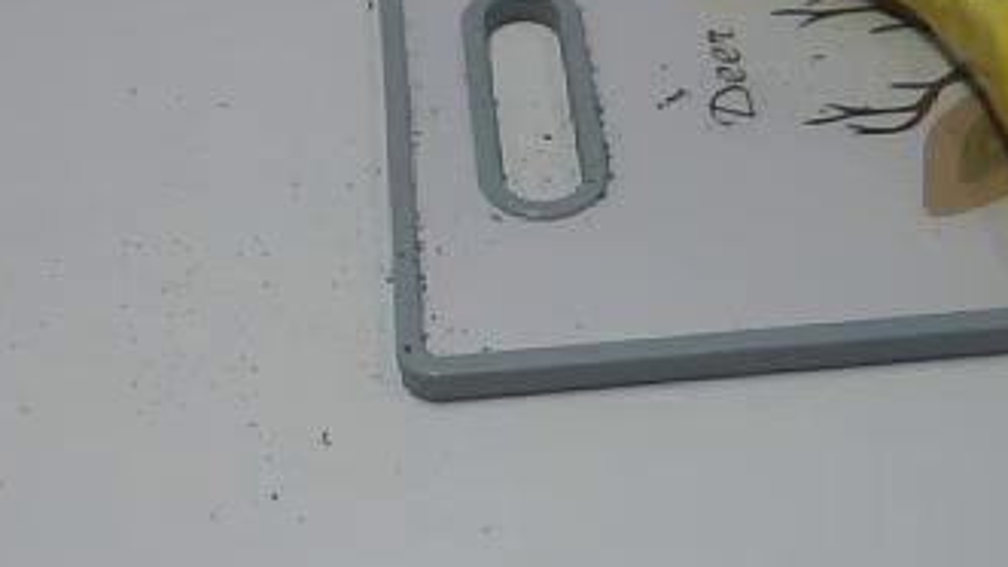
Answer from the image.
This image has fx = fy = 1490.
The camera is 31.9 centimeters above the work surface.
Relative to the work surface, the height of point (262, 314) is 0.0 centimeters.
